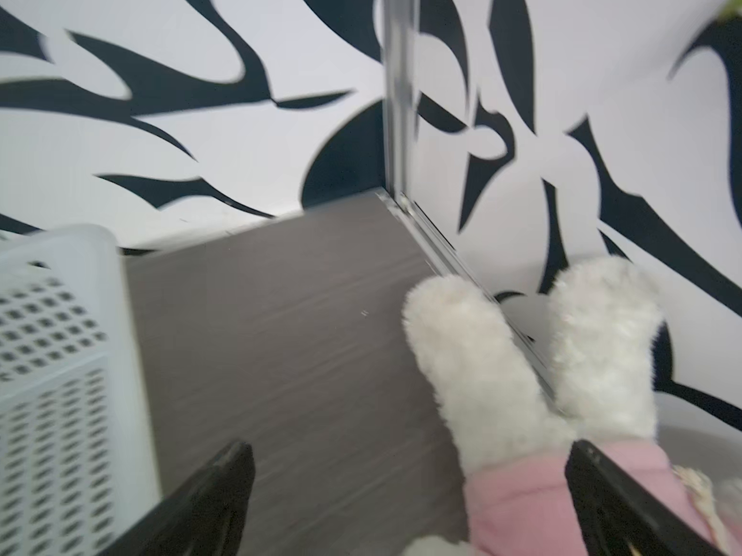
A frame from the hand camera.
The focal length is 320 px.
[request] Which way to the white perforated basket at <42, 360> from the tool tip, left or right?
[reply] Left
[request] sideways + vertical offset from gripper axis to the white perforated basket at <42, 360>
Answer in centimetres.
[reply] Left 30.1 cm and down 8.4 cm
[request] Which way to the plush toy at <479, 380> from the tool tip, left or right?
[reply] Right
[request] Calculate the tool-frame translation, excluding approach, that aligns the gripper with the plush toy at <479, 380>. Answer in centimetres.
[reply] Right 3.5 cm and down 5.5 cm
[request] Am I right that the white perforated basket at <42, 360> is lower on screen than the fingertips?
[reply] No
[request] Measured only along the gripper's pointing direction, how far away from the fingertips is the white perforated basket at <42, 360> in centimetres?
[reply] 13.3 cm
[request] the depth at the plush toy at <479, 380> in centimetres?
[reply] 19.7 cm
